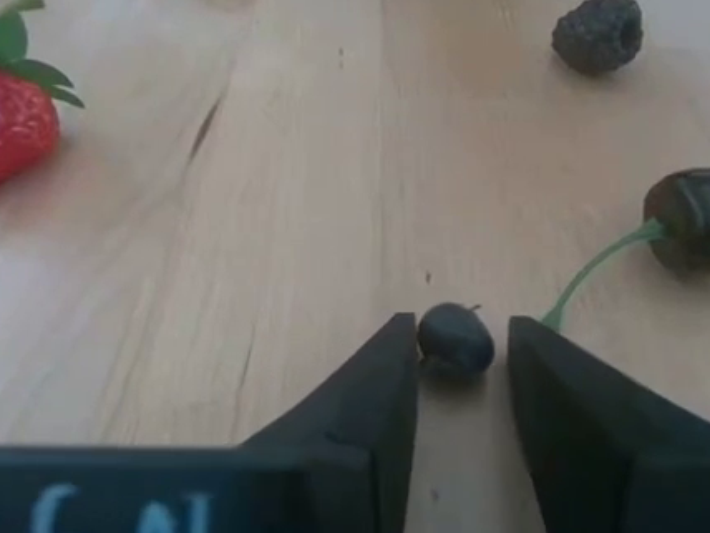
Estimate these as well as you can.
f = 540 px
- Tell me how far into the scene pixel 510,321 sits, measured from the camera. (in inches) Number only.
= 4.0
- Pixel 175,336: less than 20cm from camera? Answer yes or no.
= Yes
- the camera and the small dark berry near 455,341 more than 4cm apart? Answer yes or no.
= Yes
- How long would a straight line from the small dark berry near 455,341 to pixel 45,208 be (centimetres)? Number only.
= 10.7
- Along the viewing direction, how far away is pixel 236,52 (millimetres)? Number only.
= 181
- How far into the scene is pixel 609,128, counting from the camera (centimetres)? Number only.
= 15.1
